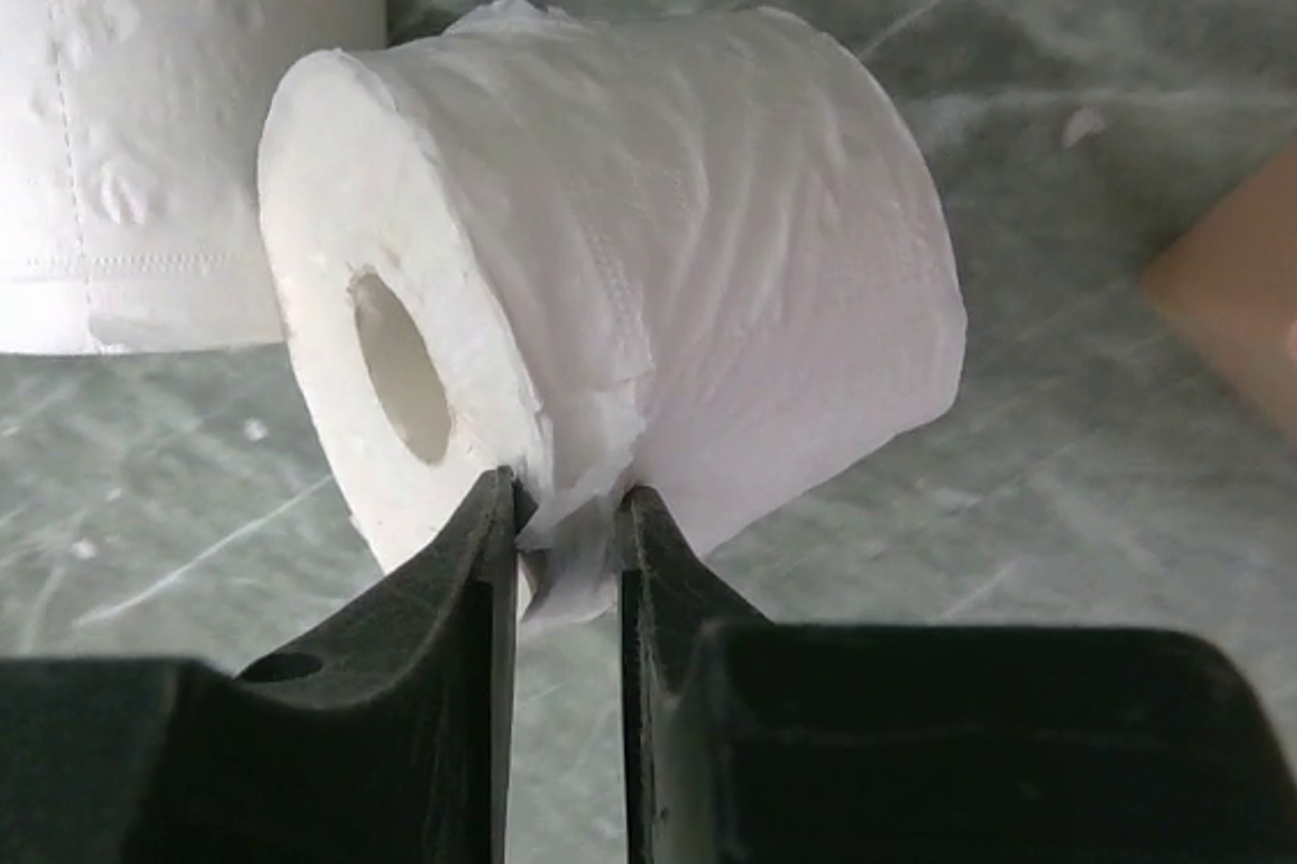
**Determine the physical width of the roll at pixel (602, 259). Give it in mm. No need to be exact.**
about 96 millimeters

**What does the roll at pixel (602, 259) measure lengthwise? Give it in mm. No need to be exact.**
about 141 millimeters

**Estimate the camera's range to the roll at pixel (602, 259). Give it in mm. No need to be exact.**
about 133 millimeters

